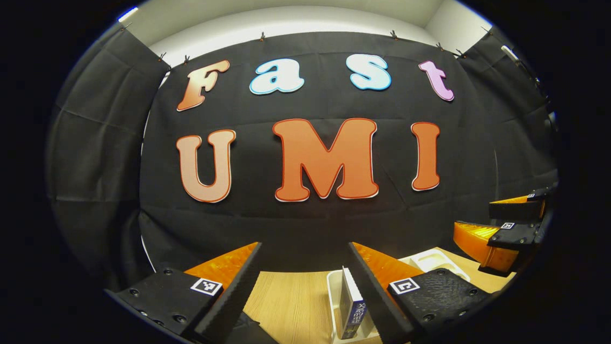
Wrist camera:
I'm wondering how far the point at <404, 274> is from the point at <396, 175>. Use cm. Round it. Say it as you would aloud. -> fifty-five centimetres
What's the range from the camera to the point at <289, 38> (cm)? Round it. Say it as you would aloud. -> fifty-nine centimetres
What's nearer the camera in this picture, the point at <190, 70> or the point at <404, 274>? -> the point at <404, 274>
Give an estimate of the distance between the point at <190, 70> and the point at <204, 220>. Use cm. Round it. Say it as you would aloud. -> eighty-eight centimetres
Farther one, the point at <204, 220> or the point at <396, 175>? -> the point at <204, 220>
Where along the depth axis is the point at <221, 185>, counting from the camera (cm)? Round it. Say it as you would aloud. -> sixty-four centimetres
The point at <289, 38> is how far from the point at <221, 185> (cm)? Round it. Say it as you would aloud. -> eighty-three centimetres
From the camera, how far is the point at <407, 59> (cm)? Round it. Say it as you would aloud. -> fifty-three centimetres
